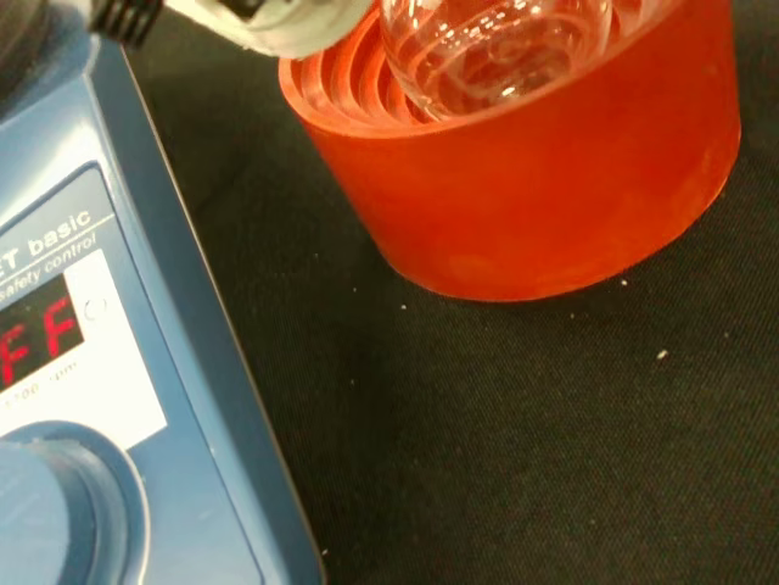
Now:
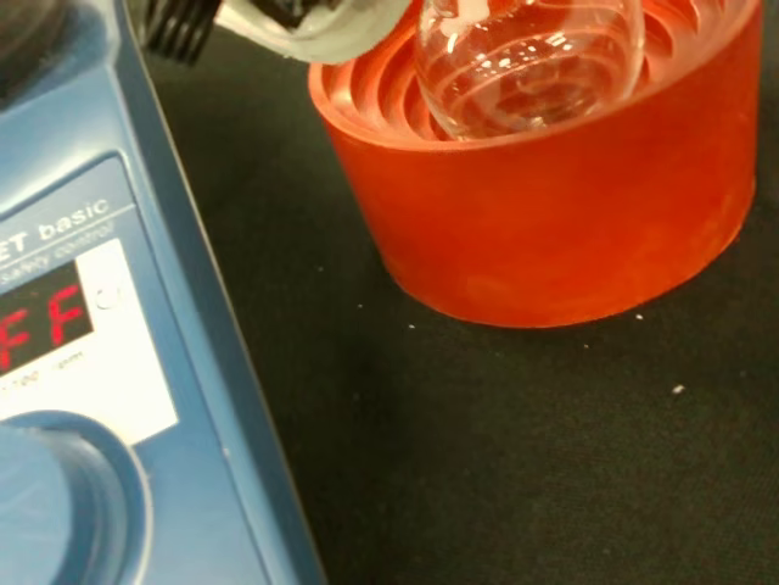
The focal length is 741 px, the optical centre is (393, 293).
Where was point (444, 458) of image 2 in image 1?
[437, 437]
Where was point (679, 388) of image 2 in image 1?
[663, 353]
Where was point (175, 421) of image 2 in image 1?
[165, 424]
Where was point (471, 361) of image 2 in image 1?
[461, 338]
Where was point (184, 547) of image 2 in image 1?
[179, 544]
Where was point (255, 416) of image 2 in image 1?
[242, 412]
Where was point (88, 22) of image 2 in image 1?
[70, 27]
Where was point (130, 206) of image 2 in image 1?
[110, 216]
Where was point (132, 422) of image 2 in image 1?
[124, 427]
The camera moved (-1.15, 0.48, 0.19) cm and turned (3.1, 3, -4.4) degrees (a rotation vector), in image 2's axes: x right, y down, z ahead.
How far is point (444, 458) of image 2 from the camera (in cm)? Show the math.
Same point in image 1: (437, 437)
Lens distortion: small
Without the rotation = (437, 437) rotated by (-3.1, -3, 4.4) degrees = (386, 480)
Shift in x = 386 - 444 = -58 px
Pixels from centre = 386 - 393 = -7 px
Depth = (focal length * move right - pixels from centre * move ahead) / shift = (741 * (-1.15) - (-7) * 0.19) / (-58) = (-852.15 - (-1.33)) / (-58) = -850.82 / (-58) = 14.7 cm
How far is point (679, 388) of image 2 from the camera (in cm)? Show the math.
Same point in image 1: (663, 353)
Lens distortion: small
Without the rotation = (663, 353) rotated by (-3.1, -3, 4.4) degrees = (615, 411)
Shift in x = 615 - 679 = -64 px
Pixels from centre = 615 - 393 = 222 px
Depth = (focal length * move right - pixels from centre * move ahead) / shift = (741 * (-1.15) - 222 * 0.19) / (-64) = (-852.15 - 42.18) / (-64) = -894.33 / (-64) = 14.0 cm
